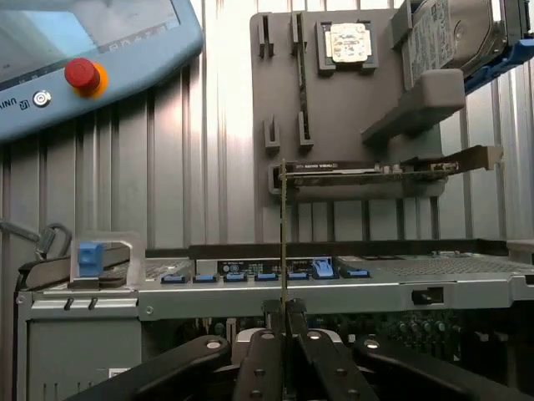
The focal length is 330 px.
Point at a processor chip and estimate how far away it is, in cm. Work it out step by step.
Position in the image: (349, 38)
Endpoints: (330, 43), (370, 43)
Apparent span = 370 - 330 = 40 px
Actual span: about 4.3 cm
Distance = focal length * actual span / apparent span = 330 * 4.3 / 40 = 35.5 cm
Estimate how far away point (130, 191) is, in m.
0.360
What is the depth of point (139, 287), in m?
0.202
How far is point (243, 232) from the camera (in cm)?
36.1
